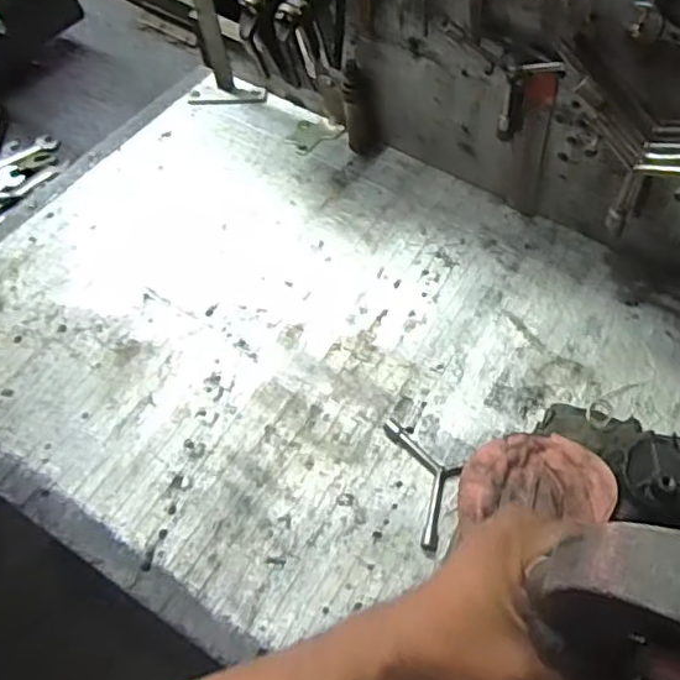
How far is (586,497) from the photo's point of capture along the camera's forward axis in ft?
2.108

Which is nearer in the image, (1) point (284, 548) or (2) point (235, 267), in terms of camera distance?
(1) point (284, 548)

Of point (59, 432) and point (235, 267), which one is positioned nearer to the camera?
point (59, 432)

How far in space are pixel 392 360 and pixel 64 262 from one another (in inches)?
16.33

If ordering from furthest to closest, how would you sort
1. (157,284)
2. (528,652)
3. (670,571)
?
1. (157,284)
2. (528,652)
3. (670,571)

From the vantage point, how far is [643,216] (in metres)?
0.739

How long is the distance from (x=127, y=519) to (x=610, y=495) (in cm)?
45.0

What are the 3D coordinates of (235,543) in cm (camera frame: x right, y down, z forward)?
(-8.7, 18.1, 69.0)

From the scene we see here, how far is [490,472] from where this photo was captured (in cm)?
66.9

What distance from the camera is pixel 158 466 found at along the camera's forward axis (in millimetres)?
735

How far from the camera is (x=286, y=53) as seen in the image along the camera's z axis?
727 mm

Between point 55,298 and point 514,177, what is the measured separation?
553mm

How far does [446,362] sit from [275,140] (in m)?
0.415

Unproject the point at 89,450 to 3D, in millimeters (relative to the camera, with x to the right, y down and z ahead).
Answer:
(-237, 102, 751)

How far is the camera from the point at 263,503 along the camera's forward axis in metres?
0.705

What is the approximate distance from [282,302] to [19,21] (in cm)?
62.6

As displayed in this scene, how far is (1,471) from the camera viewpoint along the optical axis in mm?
745

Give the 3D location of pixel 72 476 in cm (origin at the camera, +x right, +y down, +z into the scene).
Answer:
(-24.8, 12.4, 73.8)

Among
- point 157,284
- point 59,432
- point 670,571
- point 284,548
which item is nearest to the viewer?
point 670,571

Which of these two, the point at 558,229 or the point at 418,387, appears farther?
the point at 558,229

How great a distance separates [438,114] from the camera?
82.1 cm

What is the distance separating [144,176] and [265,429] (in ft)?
1.351

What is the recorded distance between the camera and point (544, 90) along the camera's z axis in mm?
668
